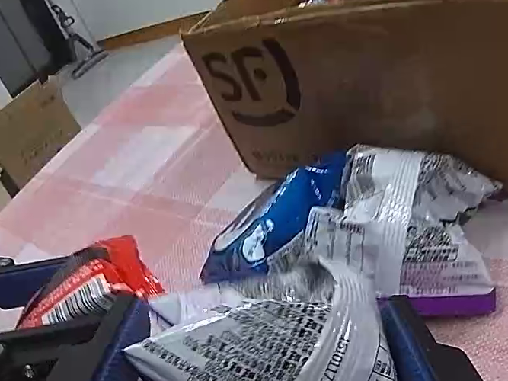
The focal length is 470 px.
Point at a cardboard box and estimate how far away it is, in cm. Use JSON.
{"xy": [497, 79], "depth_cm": 17.7}
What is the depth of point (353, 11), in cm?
19.1
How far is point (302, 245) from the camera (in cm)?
21.3
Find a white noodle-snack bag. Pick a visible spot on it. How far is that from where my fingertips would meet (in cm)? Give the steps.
Where the fingertips would meet: at (265, 321), depth ≈ 12.9 cm
White noodle-snack bag: at (395, 231), depth ≈ 17.9 cm
Forward = object depth − fingertip depth = 17.9 − 12.9 = 5.0 cm
Right of the fingertips ≈ 5.1 cm
Down from the fingertips ≈ -2.1 cm
Distance = √(forward² + right² + down²) = √(5.0² + 5.1² + (-2.1)²) = 7.4 cm
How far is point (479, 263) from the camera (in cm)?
17.7
